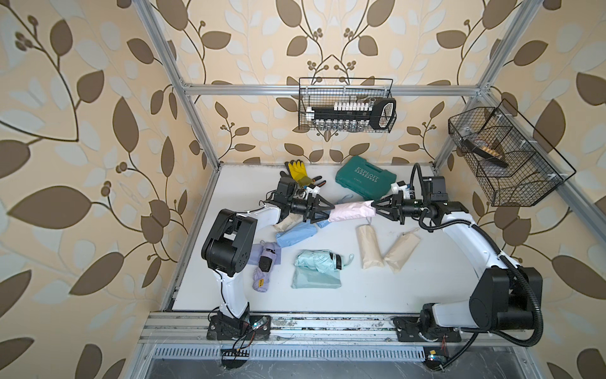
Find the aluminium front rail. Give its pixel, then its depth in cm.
(154, 327), 76.8 cm
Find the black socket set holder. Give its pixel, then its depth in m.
(378, 113), 0.853 m
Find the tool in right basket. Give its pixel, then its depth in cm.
(484, 152), 75.4 cm
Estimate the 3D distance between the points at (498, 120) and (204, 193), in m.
1.279
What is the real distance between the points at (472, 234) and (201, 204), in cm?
108.8
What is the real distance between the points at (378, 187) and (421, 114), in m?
0.376
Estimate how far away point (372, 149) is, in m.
1.195
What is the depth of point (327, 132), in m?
1.114
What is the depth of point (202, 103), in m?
1.000
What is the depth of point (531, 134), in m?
0.735
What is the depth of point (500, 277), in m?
0.420
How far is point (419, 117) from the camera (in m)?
1.055
